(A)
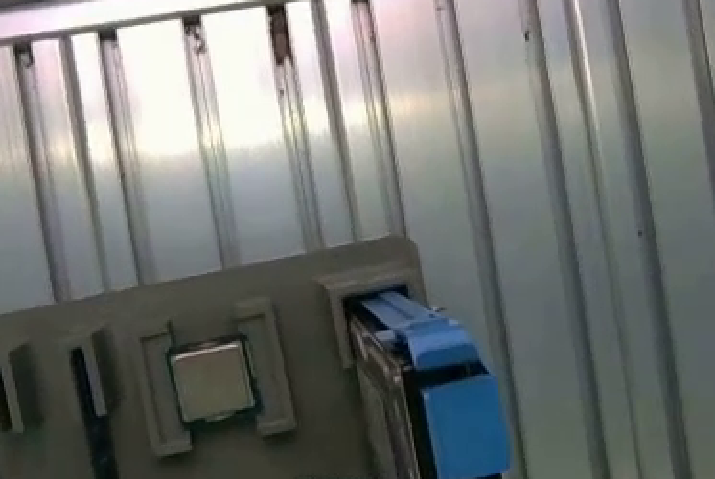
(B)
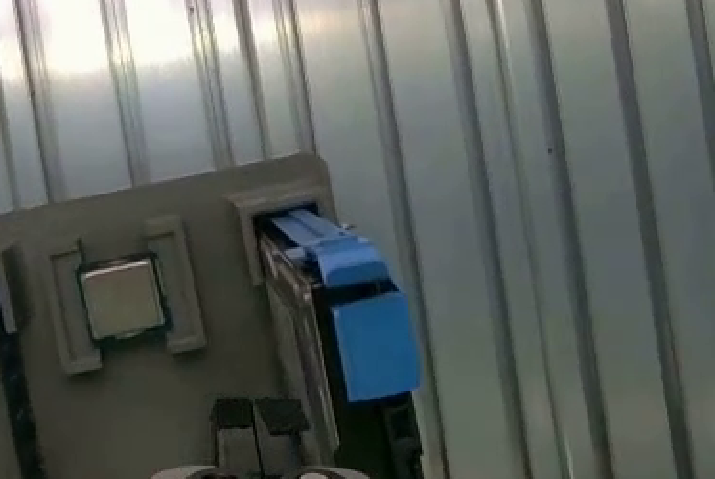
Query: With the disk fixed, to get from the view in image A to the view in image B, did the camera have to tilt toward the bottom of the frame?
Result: yes
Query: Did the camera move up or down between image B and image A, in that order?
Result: up
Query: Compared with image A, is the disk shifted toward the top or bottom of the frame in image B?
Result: top
